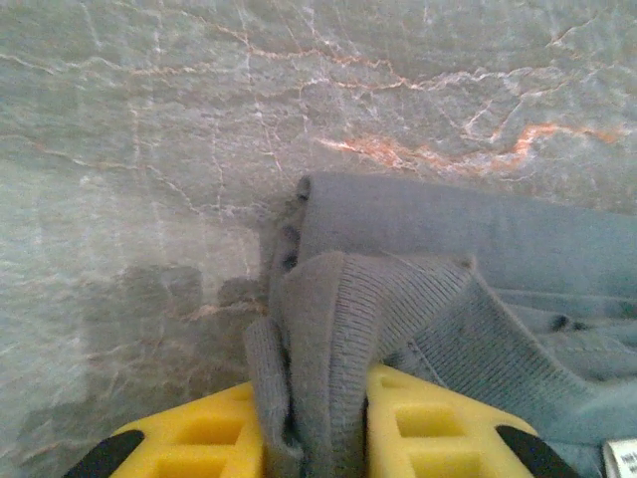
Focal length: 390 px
Which is the closer of the two, pixel [486, 172] or the t-shirt located at [329, 329]?

t-shirt located at [329, 329]

What depth does the camera see pixel [346, 230] at (mm)? Digits only.

122

Pixel [52, 158] vs pixel [359, 130]: is the first one farther from the camera? Reply YES or NO.

NO

